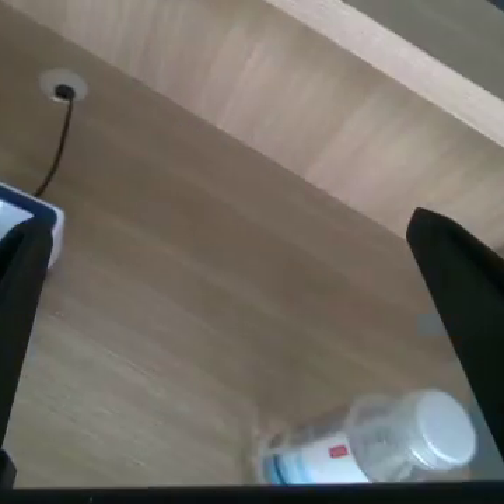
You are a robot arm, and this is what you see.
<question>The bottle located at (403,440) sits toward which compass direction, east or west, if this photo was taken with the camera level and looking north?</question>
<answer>east</answer>
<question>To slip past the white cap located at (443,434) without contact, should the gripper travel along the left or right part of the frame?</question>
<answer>left</answer>
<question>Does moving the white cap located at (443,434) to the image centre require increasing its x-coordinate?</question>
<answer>no</answer>
